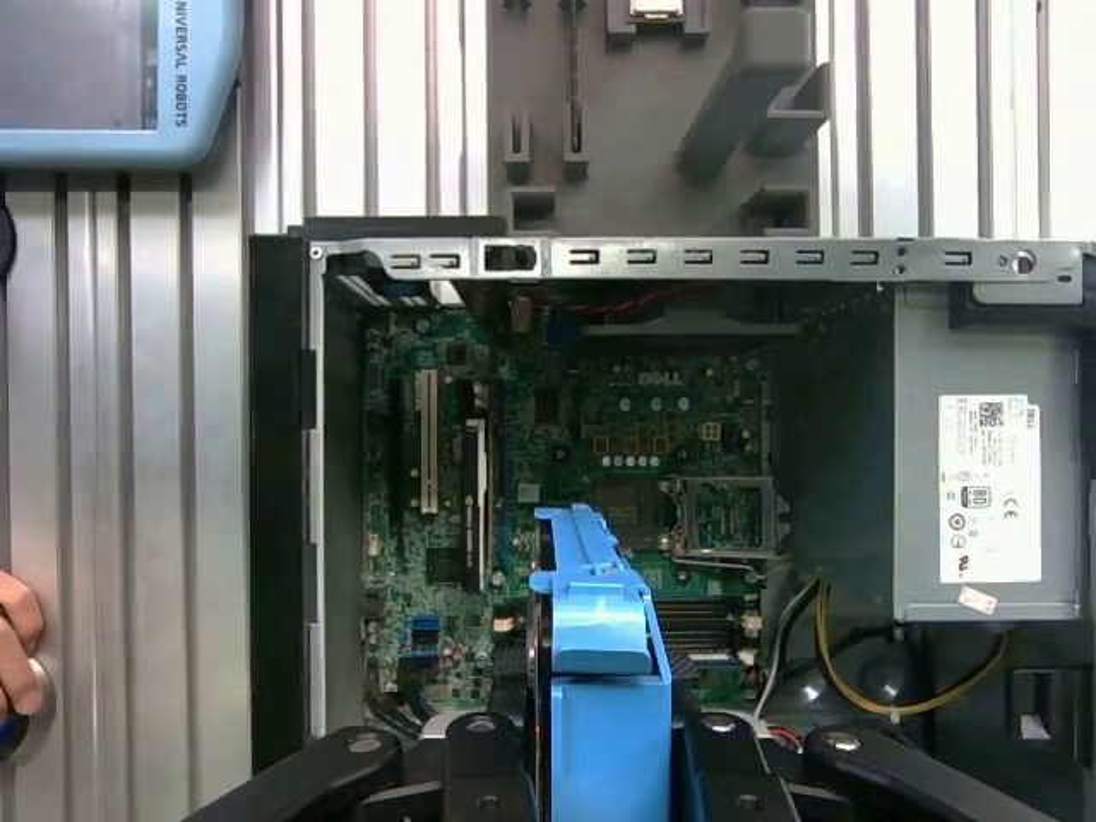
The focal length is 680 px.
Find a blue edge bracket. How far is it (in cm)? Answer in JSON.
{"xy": [610, 667], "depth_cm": 12.0}
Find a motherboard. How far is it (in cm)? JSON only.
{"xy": [488, 427], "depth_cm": 34.6}
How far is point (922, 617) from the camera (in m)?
0.28
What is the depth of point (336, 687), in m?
0.35
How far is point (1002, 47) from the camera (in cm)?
44.1
